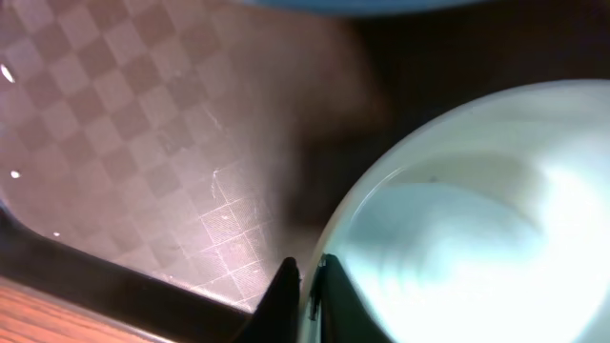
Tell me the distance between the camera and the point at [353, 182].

11.2 cm

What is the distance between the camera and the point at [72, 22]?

11.0 cm

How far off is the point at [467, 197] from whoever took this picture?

10.0 cm

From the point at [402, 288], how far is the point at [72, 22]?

15.1 cm

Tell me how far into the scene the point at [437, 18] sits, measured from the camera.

10.1 cm

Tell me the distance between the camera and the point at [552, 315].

10.4 cm

